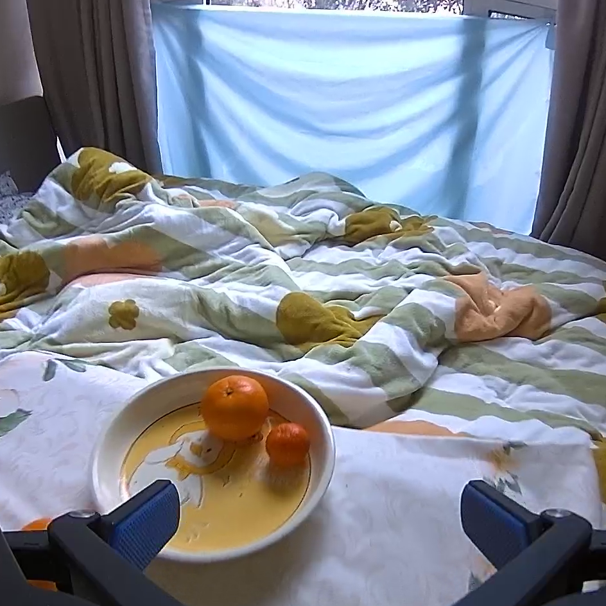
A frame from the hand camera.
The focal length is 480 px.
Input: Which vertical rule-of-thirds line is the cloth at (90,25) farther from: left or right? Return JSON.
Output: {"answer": "right"}
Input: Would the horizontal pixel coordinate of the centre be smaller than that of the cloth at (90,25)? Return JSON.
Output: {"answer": "no"}
